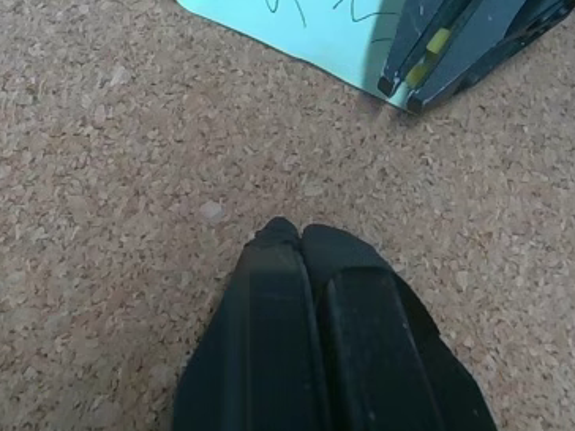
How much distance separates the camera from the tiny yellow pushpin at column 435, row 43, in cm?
11.9 centimeters, roughly.

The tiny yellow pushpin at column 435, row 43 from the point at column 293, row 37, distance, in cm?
3.0 centimeters or so.

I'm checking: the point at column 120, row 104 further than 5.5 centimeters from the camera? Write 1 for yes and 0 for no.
1

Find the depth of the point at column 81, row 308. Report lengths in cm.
9.7 centimeters or so.

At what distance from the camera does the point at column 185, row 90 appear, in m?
I'd say 0.121 meters.

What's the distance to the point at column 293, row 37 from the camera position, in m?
The depth is 0.132 meters.

